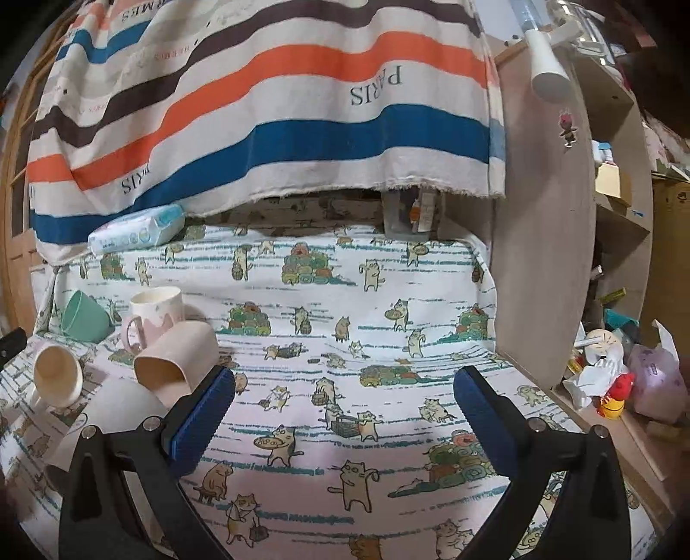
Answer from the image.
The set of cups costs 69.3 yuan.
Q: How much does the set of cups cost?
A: The set of cups costs 69.3 yuan.
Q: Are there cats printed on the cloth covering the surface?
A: Yes, there are.
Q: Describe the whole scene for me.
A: A surface covered in a cloth printed with cartoon cats has several cups and mugs grouped on its left side, with two dark gripper fingers reaching in from the bottom. A striped cloth hangs above the back, and a soft plastic pack lies beneath it. On the right is a shelf unit cluttered with small items.
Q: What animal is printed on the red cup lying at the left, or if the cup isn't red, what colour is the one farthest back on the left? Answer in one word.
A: Green
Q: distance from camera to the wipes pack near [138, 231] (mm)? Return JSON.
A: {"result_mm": 347}
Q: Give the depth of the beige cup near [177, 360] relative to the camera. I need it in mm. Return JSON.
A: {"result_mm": 209}
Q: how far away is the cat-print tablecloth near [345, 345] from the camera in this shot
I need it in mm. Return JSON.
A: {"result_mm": 417}
